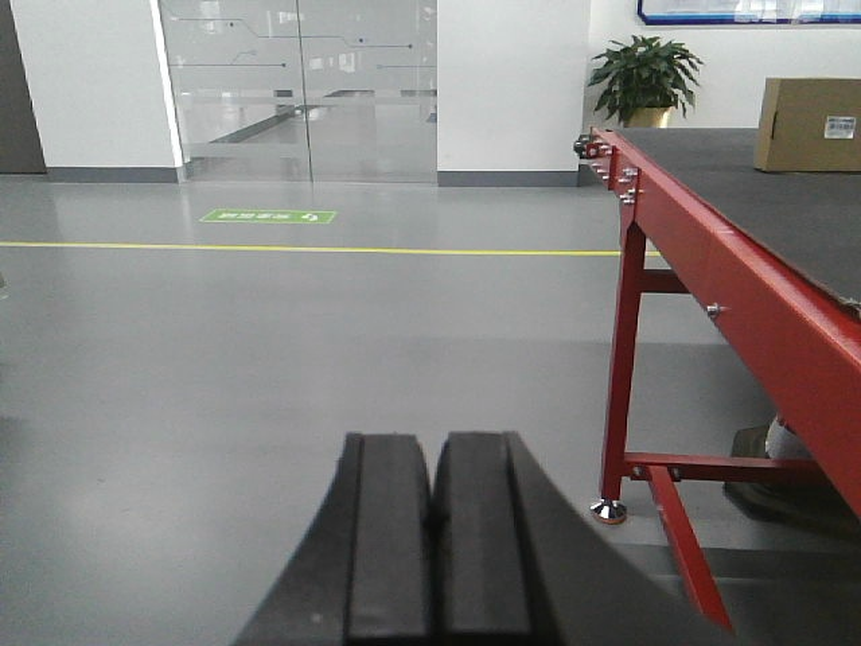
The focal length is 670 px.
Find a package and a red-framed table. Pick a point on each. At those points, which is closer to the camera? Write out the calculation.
Package: pixel (810, 124), depth ≈ 113.7 cm
Red-framed table: pixel (700, 257), depth ≈ 87.7 cm
Compare the depths: 87.7 < 113.7
Answer: red-framed table
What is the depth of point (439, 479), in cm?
10.7
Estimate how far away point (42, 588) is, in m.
1.272
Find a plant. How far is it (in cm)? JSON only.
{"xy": [645, 74], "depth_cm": 394.3}
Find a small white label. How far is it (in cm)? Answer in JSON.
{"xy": [841, 128], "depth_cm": 112.6}
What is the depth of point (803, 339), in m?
0.565
